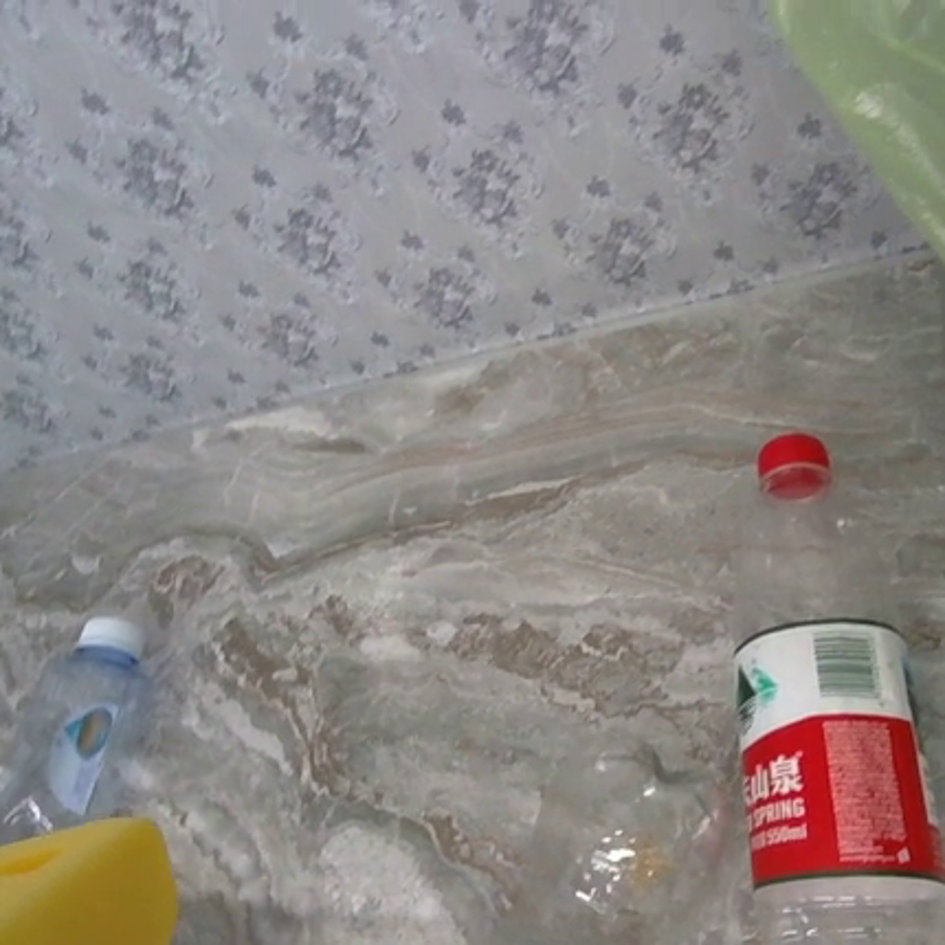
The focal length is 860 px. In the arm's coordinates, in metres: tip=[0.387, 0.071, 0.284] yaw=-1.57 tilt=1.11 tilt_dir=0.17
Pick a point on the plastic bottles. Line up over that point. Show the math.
Plastic bottles: pixel (836, 759)
Spot straight below the gripper: below the picture
Offset right in the picture ~ 0.021 m
Offset up in the picture ~ 0.084 m
Picture right, in the arm's axes = (cos(yaw), sin(yaw)) = (cos(-1.57), sin(-1.57)) = (0.001, -1.000)
Picture up, in the arm's axes = (-sin(yaw), cos(yaw)) = (1.000, 0.001)
Move = offset right * picture right + offset up * picture up = 0.021 * (0.001, -1.000) + 0.084 * (1.000, 0.001) = (0.084, -0.021) m
Target = tip + move = (0.387, 0.071) + (0.084, -0.021) = (0.471, 0.050) m
Distance to move = sqrt(0.084**2 + (-0.021)**2) = 0.087 m
Lined up already (within 0.02 m)? 0.087 >= 0.02, so no
